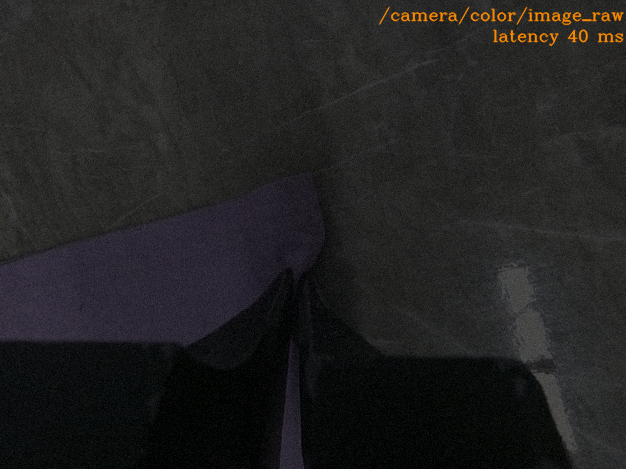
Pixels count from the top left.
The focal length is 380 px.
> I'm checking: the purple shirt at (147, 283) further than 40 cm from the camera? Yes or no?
no
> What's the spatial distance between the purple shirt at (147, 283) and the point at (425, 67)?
14.6 cm
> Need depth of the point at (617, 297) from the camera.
13.1 cm
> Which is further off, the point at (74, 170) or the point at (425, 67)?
the point at (74, 170)
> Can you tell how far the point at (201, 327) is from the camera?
16.7 cm
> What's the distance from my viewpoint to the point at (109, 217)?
17.2 cm
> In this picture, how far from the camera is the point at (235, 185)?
15.8 cm
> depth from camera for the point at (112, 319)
17.6 cm
